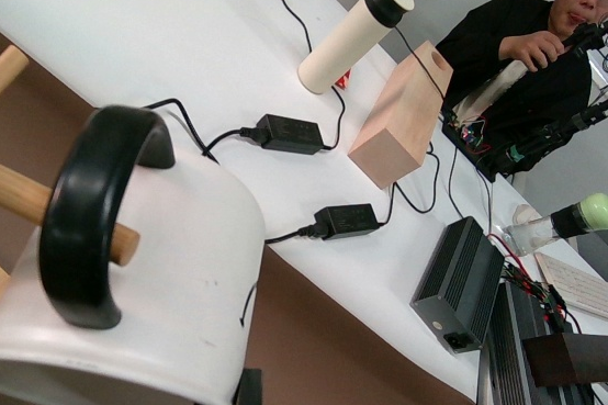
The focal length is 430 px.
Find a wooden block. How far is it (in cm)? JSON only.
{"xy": [390, 147], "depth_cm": 73.2}
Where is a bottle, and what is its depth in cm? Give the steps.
Pixel: (378, 12)
Edge pixels: (341, 23), (369, 50)
Span in the image = √((369 − 341)² + (50 − 23)²) = 39 px
Actual span ≈ 6.3 cm
Distance = focal length × actual span / span in the image = 430 × 6.3 / 39 = 69.5 cm
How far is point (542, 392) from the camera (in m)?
0.748
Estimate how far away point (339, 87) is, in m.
0.848
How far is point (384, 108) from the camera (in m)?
0.817
